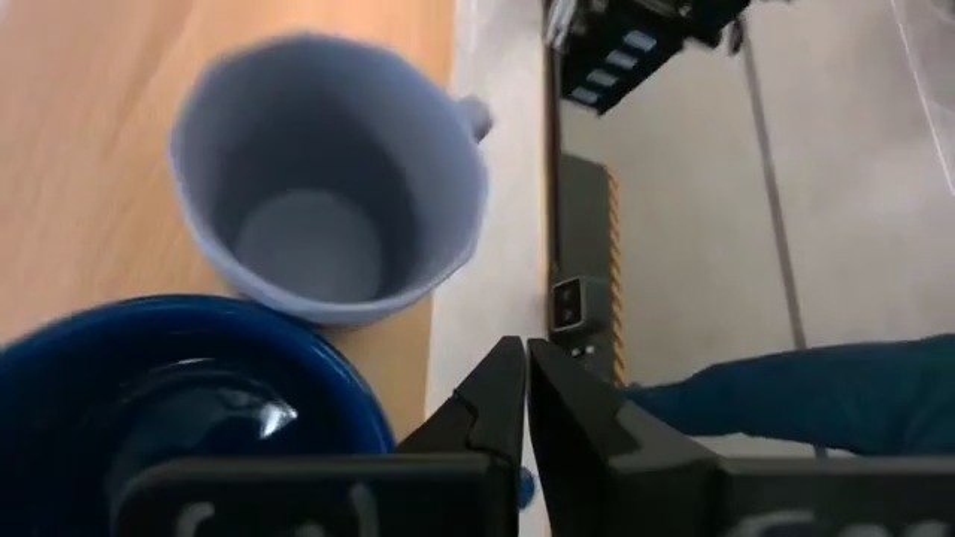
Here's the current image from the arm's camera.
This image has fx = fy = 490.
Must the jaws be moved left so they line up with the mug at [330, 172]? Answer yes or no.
yes
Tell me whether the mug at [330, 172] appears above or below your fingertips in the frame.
above
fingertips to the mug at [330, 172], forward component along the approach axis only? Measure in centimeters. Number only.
12.5
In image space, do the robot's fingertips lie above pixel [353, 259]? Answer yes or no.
no
